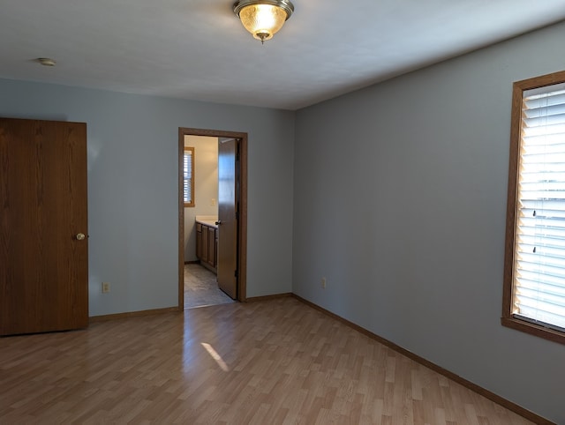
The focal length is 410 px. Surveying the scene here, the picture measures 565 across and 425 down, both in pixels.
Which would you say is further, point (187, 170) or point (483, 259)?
point (187, 170)

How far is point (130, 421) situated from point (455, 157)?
284 centimetres

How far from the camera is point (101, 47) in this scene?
2846 millimetres

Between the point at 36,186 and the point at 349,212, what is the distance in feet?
9.97

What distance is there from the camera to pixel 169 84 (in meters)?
3.87

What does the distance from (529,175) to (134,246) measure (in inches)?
147

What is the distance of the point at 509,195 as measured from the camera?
2.63 meters

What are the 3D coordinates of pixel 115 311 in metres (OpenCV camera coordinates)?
(-1.80, 1.07, 4.36)

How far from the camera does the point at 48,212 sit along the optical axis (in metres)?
3.87

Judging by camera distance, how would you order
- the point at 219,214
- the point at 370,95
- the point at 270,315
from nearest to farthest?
the point at 370,95, the point at 270,315, the point at 219,214

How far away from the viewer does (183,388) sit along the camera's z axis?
114 inches

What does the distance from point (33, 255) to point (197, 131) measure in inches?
82.0

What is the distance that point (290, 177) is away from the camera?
5270 mm

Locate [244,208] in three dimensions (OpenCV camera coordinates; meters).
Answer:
(-0.46, -0.05, 5.02)

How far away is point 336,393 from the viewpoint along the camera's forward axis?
2850 mm

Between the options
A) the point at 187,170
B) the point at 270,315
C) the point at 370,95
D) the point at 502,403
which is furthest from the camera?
the point at 187,170

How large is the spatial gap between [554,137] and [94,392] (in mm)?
3398

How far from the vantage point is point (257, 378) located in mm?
3064

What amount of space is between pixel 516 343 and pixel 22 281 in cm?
414

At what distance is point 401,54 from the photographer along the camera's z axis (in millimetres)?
2924

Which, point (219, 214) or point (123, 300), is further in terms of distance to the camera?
point (219, 214)

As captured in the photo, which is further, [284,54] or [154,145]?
[154,145]

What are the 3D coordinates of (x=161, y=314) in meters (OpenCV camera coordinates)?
(-1.36, 1.15, 4.56)
